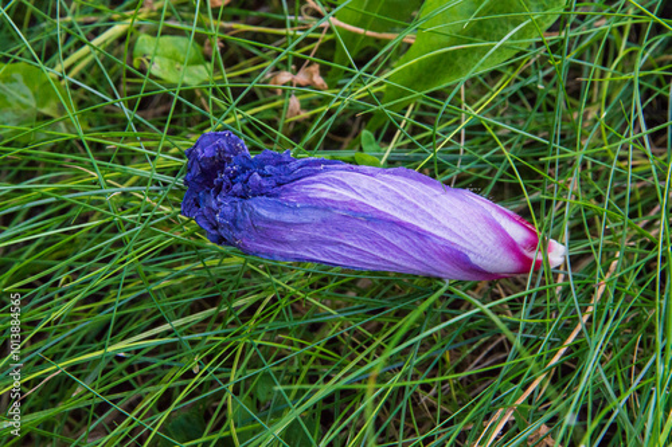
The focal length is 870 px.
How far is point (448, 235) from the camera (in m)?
0.123
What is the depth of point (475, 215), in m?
0.125
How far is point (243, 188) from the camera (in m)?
0.124
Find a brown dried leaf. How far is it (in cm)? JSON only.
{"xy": [300, 78], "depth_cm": 16.3}
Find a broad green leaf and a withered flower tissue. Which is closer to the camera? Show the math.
Broad green leaf: at (172, 59), depth ≈ 16.2 cm
Withered flower tissue: at (354, 215), depth ≈ 12.2 cm
Compare the depths: 12.2 < 16.2
Answer: withered flower tissue
